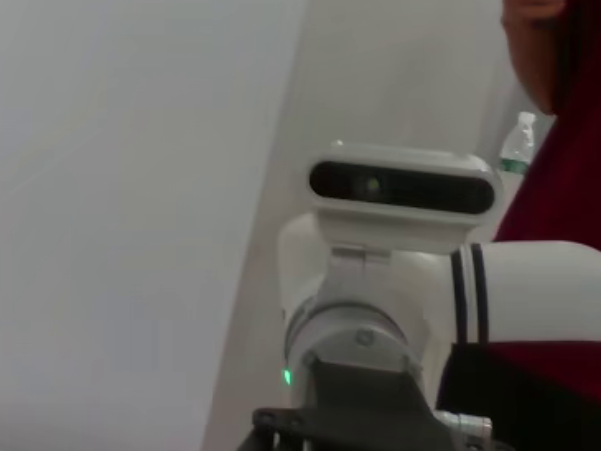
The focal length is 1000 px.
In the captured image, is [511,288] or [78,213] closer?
[511,288]

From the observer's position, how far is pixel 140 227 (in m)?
0.934

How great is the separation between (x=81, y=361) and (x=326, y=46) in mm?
1112

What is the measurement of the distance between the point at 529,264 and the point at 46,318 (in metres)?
0.478

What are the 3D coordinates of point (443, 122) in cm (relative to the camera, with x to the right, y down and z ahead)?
(26.9, -19.6, 193.5)

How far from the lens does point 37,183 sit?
923 millimetres

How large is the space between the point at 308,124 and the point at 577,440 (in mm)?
1004

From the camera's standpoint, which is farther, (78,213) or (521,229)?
(521,229)

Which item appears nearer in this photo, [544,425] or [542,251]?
[542,251]

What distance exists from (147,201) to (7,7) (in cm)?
22.1

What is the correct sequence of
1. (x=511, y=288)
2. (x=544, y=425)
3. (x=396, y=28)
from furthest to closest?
(x=396, y=28) > (x=544, y=425) > (x=511, y=288)

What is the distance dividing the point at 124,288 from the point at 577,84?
0.561m

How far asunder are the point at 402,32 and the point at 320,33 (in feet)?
0.505

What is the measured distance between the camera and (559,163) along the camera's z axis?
3.745 feet

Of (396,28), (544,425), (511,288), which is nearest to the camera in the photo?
(511,288)

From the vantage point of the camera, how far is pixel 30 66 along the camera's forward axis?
0.909 metres

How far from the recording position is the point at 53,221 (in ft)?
3.046

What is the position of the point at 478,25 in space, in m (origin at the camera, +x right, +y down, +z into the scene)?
(0.330, -0.375, 1.914)

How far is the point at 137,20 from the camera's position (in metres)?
0.907

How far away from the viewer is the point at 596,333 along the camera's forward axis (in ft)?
2.167

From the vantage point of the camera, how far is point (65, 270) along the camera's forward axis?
3.065 feet

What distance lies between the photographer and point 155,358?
950 millimetres

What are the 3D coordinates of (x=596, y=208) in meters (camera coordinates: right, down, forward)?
(0.307, -0.019, 1.090)
